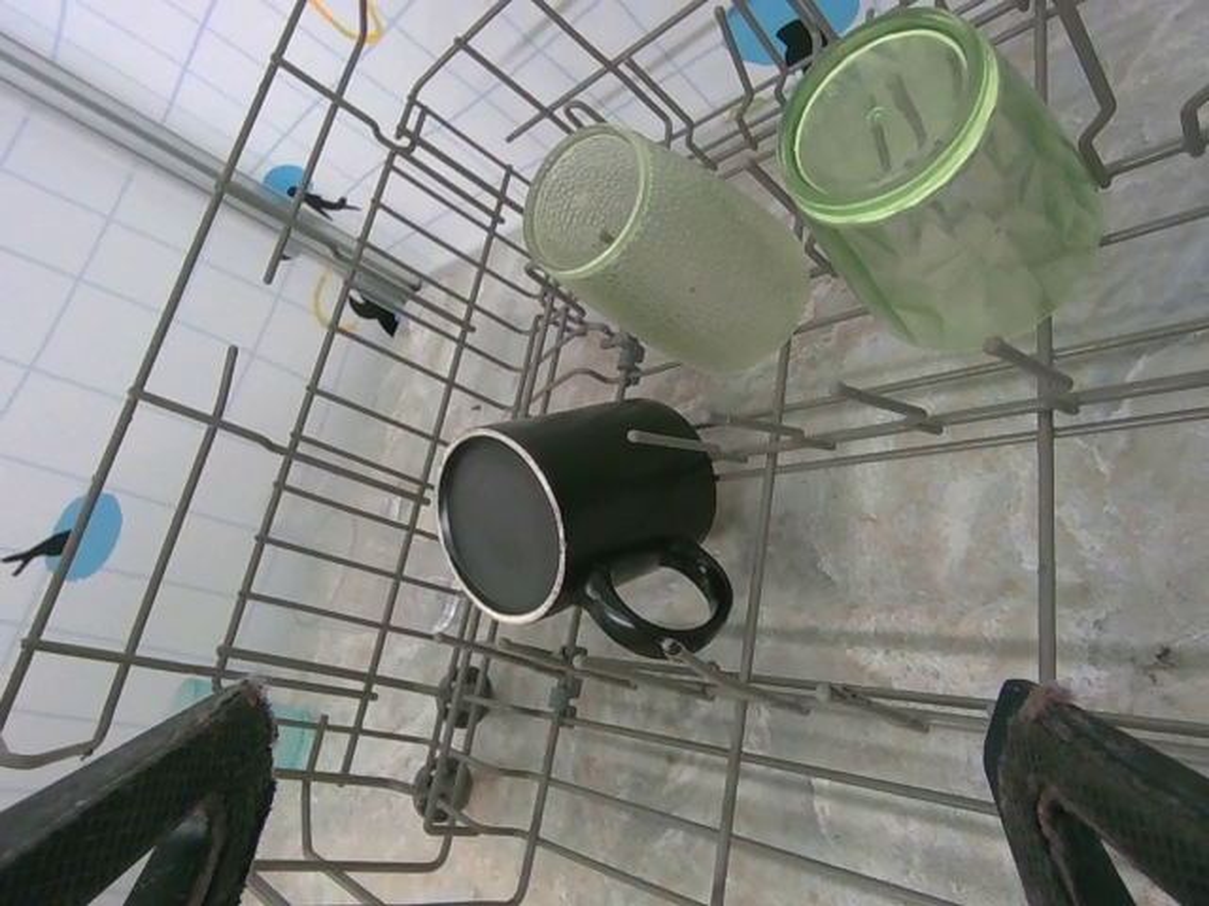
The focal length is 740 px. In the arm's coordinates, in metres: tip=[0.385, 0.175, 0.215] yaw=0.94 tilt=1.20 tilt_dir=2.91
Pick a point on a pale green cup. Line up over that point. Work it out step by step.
Pale green cup: pixel (662, 246)
Where the gripper would land: (1122, 837)
Error right in the picture ≈ -0.050 m
Error up in the picture ≈ 0.186 m
Picture right, in the arm's axes = (cos(yaw), sin(yaw)) = (cos(0.94), sin(0.94)) = (0.590, 0.808)
Picture up, in the arm's axes = (-sin(yaw), cos(yaw)) = (-0.808, 0.590)
Move = error right × picture right + error up × picture up = -0.050 × (0.590, 0.808) + 0.186 × (-0.808, 0.590) = (-0.180, 0.069) m
Target = tip + move = (0.385, 0.175) + (-0.180, 0.069) = (0.205, 0.244) m
Distance to move = √((-0.180)² + 0.069²) = 0.193 m
Lined up before moving (within 0.02 m)? 0.193 ≥ 0.02, so no
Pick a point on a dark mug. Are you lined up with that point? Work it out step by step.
Dark mug: pixel (567, 501)
Where the gripper would land: (1122, 837)
Error right in the picture ≈ -0.113 m
Error up in the picture ≈ 0.111 m
Picture right, in the arm's axes = (cos(yaw), sin(yaw)) = (cos(0.94), sin(0.94)) = (0.590, 0.808)
Picture up, in the arm's axes = (-sin(yaw), cos(yaw)) = (-0.808, 0.590)
Move = error right × picture right + error up × picture up = -0.113 × (0.590, 0.808) + 0.111 × (-0.808, 0.590) = (-0.156, -0.026) m
Target = tip + move = (0.385, 0.175) + (-0.156, -0.026) = (0.229, 0.149) m
Distance to move = √((-0.156)² + (-0.026)²) = 0.158 m
Lined up (within 0.02 m)? 0.158 ≥ 0.02, so no
